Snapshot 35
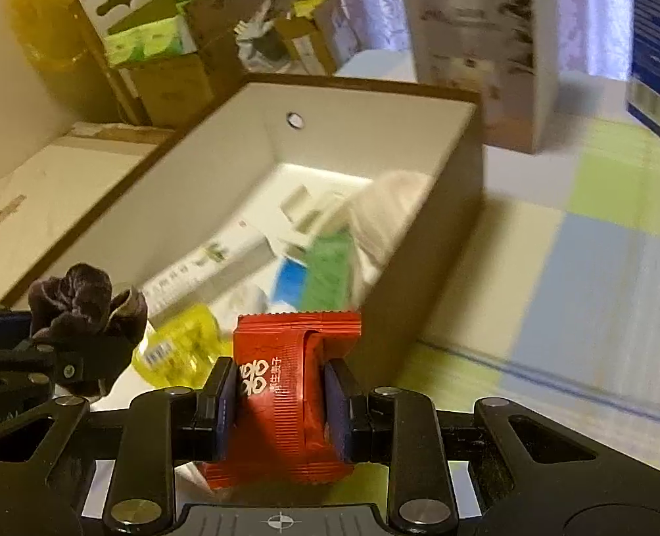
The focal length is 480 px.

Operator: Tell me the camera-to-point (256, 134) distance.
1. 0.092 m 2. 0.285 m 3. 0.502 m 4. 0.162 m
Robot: 3
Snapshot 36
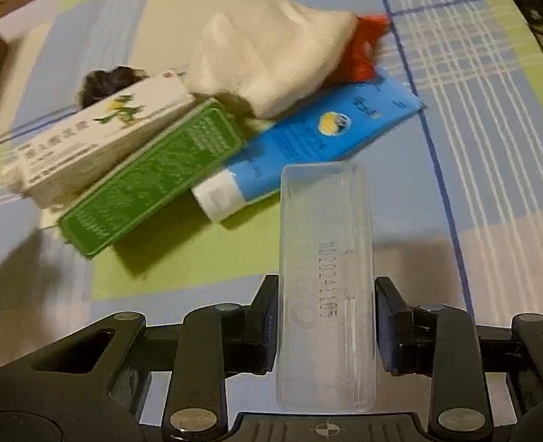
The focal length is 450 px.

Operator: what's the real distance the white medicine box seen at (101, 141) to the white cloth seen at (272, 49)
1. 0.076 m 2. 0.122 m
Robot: 2
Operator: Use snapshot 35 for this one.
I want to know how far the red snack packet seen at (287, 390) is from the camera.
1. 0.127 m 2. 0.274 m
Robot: 1
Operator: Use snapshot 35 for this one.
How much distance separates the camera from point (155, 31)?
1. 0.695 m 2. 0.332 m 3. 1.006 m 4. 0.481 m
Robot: 3
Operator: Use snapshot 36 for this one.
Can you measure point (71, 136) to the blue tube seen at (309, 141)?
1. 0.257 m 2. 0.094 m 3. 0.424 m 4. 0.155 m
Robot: 4
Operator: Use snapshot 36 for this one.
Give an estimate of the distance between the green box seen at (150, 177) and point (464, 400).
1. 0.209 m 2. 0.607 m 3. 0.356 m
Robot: 1
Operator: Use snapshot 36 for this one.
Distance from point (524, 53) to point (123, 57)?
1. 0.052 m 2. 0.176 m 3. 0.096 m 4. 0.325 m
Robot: 4
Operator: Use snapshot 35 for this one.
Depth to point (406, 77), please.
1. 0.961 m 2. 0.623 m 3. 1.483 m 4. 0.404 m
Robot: 2
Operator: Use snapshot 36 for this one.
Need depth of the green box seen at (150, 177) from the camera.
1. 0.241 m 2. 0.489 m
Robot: 1
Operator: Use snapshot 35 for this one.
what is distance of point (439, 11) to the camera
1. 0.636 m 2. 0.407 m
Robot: 2
